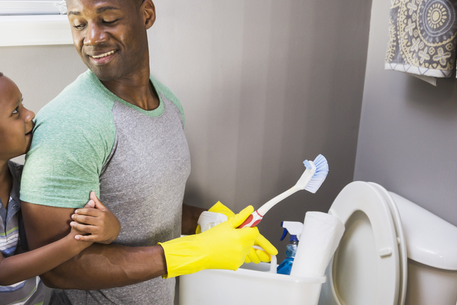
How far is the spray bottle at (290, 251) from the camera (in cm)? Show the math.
Endpoints: (292, 221), (287, 275)
Physical size ≈ 15.0 cm
Apparent size = √((292 − 287)² + (275 − 221)²) = 54 px
Focal length ≈ 500 px
Distance from the camera = focal length × physical size / apparent size = 500 × 15.0 / 54 = 138.9 cm
